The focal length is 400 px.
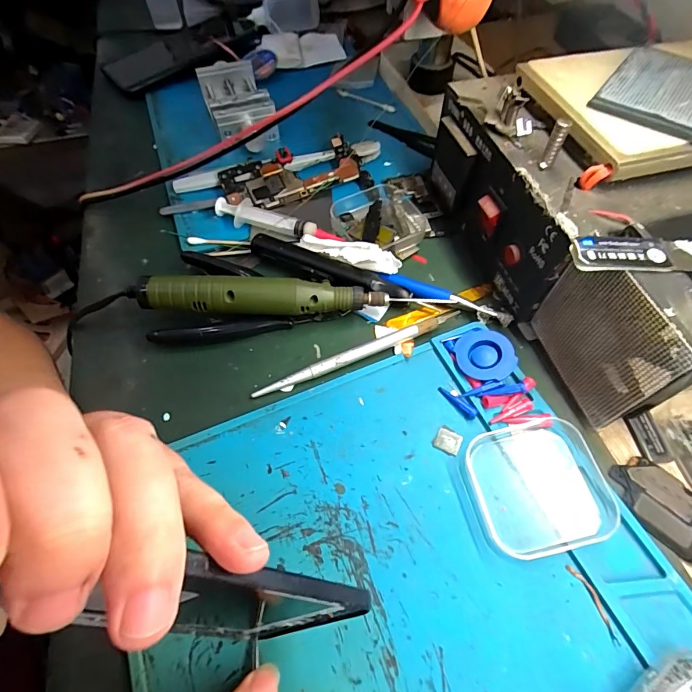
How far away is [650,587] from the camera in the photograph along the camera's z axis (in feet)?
0.615

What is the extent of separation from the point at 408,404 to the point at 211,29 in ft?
1.768

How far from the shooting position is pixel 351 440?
23.7cm

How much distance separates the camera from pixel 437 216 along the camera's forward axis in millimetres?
338

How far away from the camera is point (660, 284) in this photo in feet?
0.597

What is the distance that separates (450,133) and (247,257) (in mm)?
176

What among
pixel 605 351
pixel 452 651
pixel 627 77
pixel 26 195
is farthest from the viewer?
pixel 26 195

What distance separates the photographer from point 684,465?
22.5cm

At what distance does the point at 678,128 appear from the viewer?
21.3 centimetres

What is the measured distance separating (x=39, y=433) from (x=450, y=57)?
46.3cm

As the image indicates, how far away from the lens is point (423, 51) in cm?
39.4

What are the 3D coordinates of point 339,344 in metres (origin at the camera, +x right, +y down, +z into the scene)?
(-0.005, -0.001, 0.278)

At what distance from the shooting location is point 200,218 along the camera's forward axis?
344 millimetres

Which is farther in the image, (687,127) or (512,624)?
(687,127)

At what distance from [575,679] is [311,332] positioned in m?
0.229

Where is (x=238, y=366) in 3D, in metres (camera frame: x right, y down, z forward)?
(-0.071, 0.014, 0.267)

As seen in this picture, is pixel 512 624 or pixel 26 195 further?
pixel 26 195

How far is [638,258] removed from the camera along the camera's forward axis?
0.185 meters

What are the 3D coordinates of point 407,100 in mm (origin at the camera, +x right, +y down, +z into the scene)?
(63, -252, 417)

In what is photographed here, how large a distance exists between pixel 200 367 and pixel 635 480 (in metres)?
0.267

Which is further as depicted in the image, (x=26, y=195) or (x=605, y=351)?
(x=26, y=195)

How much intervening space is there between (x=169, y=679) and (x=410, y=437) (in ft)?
0.524

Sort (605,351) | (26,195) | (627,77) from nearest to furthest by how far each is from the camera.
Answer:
1. (605,351)
2. (627,77)
3. (26,195)
